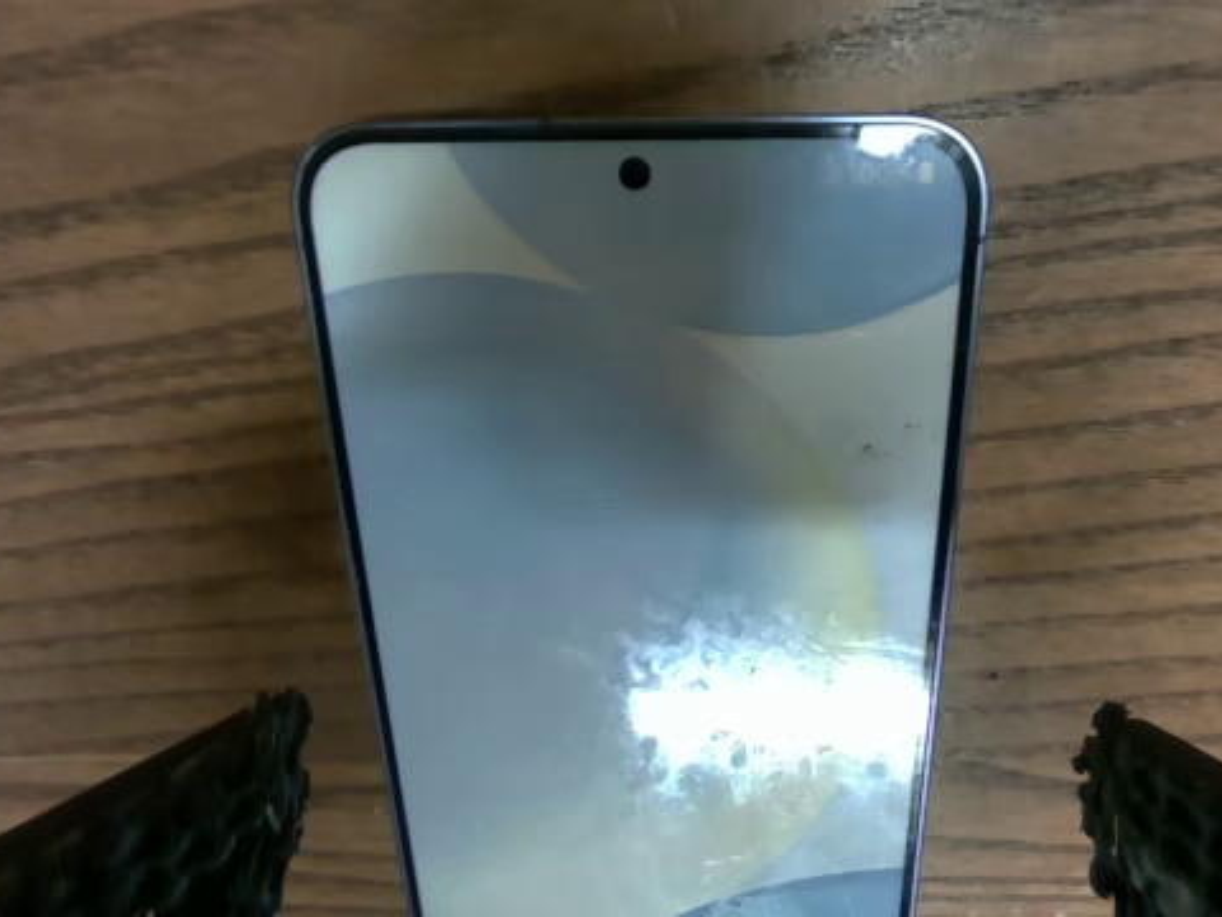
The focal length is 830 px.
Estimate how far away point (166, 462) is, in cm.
10.8
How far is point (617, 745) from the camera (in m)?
0.113
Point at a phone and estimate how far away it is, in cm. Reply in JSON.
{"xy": [645, 306], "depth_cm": 9.3}
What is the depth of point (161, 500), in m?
0.110
